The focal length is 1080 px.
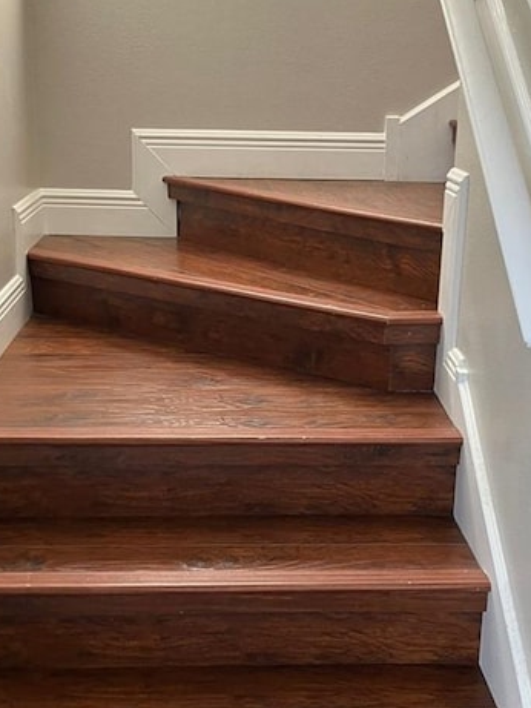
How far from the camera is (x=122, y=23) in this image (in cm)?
316

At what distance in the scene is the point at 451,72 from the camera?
322 cm

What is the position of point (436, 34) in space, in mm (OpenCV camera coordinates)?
(491, -913, 3202)

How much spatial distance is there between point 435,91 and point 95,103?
98 cm

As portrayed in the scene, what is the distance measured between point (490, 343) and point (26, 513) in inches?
37.6

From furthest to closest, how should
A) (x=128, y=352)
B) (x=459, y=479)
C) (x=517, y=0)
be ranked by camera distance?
(x=128, y=352), (x=459, y=479), (x=517, y=0)

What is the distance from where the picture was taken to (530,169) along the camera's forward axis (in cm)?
173

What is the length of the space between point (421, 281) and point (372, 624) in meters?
0.88

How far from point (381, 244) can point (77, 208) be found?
1.06 metres

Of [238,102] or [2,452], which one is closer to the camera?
[2,452]

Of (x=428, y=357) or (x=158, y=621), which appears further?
(x=428, y=357)

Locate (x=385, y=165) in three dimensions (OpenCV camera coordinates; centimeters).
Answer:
(35, -55, 323)

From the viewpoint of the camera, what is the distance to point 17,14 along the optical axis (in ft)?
9.72

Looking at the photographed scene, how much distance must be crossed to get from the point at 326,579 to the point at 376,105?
1.76m

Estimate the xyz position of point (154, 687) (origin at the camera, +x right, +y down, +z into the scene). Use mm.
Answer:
(-196, 586, 1860)

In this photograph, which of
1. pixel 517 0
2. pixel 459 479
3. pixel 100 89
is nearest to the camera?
pixel 517 0

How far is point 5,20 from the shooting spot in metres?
2.77

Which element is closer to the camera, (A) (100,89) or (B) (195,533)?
(B) (195,533)

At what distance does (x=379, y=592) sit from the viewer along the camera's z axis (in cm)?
188

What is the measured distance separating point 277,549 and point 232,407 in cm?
38

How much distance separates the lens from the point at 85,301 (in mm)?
2860

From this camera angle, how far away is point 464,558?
6.49ft

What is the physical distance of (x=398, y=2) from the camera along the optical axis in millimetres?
3182
